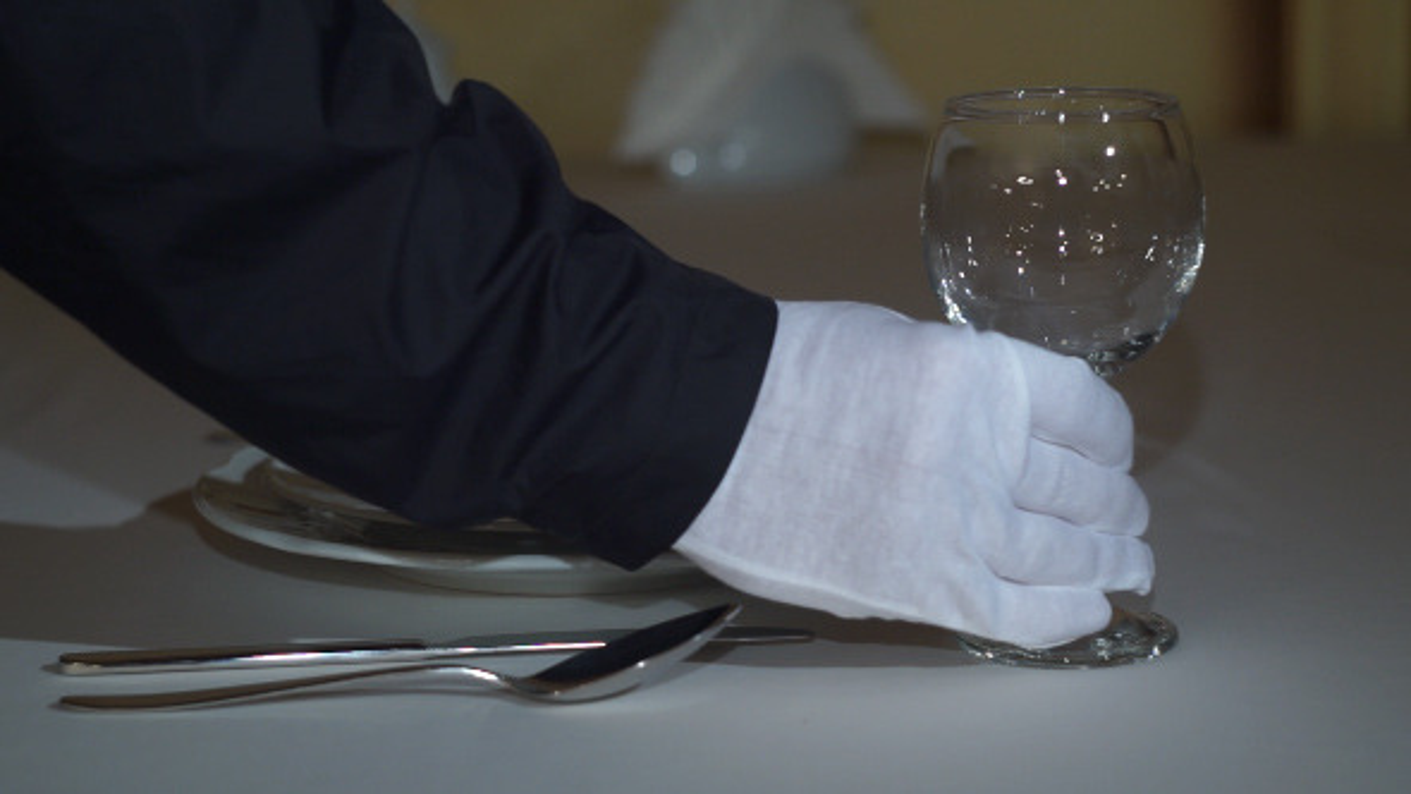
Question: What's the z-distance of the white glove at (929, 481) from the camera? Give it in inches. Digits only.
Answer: 29.3

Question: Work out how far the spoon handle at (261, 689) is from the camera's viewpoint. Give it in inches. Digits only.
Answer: 28.8

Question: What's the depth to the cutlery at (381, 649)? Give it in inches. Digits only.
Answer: 29.9

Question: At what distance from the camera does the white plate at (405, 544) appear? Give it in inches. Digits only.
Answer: 32.0

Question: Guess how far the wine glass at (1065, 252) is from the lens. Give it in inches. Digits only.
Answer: 30.8

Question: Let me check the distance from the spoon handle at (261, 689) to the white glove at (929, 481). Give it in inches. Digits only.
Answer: 7.3

